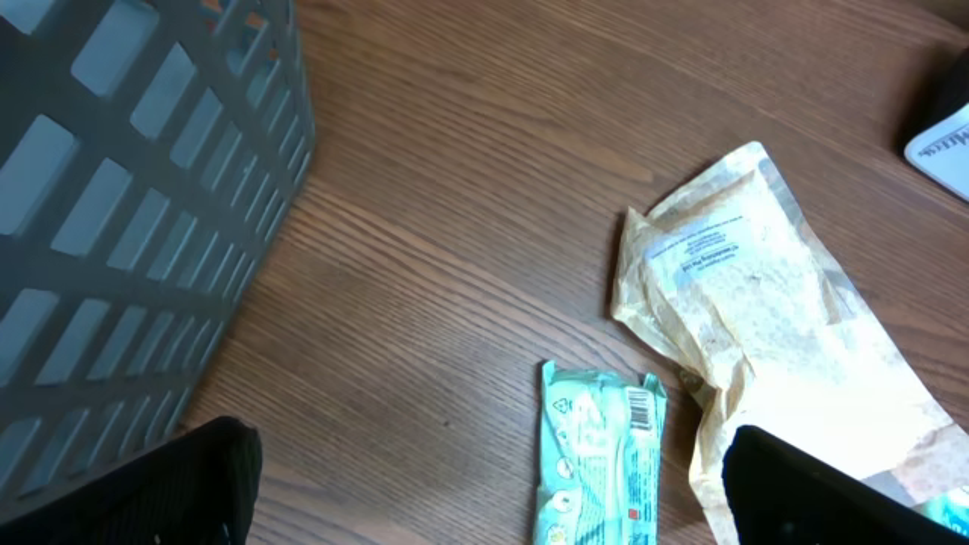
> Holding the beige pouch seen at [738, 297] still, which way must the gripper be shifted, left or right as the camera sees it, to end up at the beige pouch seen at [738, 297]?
right
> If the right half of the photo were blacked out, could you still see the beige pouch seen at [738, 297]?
no
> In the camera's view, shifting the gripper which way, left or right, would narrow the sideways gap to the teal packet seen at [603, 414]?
right
